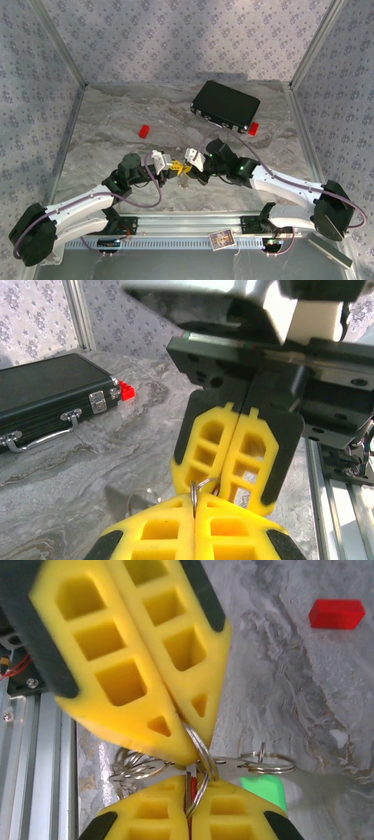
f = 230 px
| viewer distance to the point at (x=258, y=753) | 0.25 m |
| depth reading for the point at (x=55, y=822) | 0.23 m |
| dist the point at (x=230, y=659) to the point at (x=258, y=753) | 0.13 m |
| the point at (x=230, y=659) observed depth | 0.31 m |
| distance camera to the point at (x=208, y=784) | 0.08 m |
